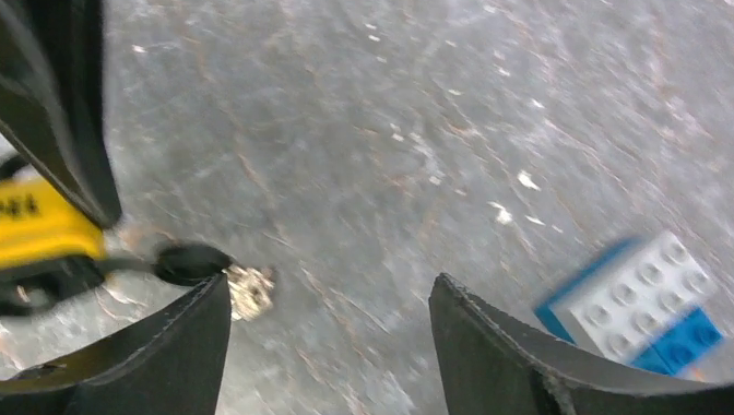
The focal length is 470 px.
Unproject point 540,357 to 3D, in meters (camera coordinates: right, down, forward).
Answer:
(0.030, 0.026, 0.083)

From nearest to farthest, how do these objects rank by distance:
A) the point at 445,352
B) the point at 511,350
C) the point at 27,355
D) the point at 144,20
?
the point at 511,350
the point at 445,352
the point at 27,355
the point at 144,20

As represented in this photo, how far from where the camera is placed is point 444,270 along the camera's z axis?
0.252 metres

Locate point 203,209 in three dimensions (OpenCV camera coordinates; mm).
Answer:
(-86, 1, 243)

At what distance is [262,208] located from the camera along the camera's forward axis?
24.7 centimetres

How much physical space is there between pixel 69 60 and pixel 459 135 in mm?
195

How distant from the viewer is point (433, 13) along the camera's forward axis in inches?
11.13

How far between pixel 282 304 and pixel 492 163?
5.42 inches

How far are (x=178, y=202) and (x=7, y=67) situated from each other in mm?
157

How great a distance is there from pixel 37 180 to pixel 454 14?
234 mm

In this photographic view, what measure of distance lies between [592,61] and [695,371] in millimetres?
181

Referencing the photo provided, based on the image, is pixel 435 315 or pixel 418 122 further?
pixel 418 122

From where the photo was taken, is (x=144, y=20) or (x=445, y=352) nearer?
(x=445, y=352)

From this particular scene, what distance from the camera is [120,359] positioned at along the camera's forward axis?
77 mm

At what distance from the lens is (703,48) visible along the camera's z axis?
300 millimetres

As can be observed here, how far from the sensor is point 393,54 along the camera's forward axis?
275 millimetres

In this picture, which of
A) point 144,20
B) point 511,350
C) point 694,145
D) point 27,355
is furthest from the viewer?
point 694,145

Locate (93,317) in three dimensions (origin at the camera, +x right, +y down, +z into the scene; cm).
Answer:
(-13.7, 5.5, 22.5)

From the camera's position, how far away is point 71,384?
0.199ft

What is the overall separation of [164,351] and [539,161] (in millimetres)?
235

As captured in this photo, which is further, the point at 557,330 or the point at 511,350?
the point at 557,330

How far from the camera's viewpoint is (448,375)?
127 millimetres

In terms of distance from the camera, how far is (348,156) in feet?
0.849
